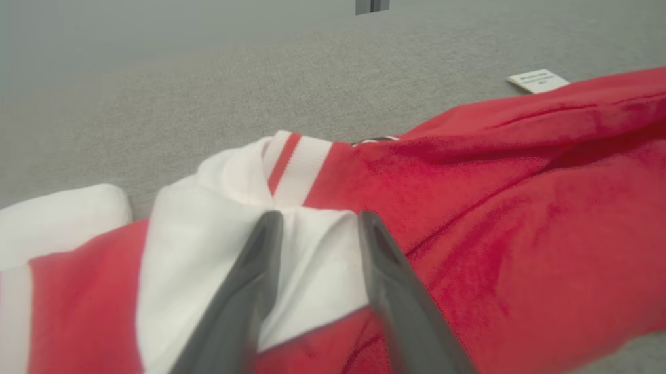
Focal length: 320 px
Which sits closer to the camera, pixel (556, 348) or pixel (615, 179), in this frame?
a. pixel (556, 348)
b. pixel (615, 179)
-> a.
Is pixel (539, 44) more distant from the camera than 500 millimetres?
a. No
b. Yes
-> a.
Which is the more faraway one, pixel (156, 248) or pixel (381, 76)?
a. pixel (381, 76)
b. pixel (156, 248)
-> a.
Please determine how far apart pixel (615, 179) and pixel (476, 48) are.
a. 137 millimetres
b. 64 millimetres
-> a.
Kindly provide the distance between pixel (590, 110) and pixel (556, 348).
a. 432 millimetres
b. 145 millimetres
c. 84 millimetres
d. 251 millimetres
-> c.
Need to know if pixel (590, 110) is further from the camera than pixel (476, 48).
a. Yes
b. No
-> b.
What distance is there between pixel (156, 248) and pixel (539, 44)?
a. 155 millimetres
b. 92 millimetres
c. 55 millimetres
d. 261 millimetres
-> d.
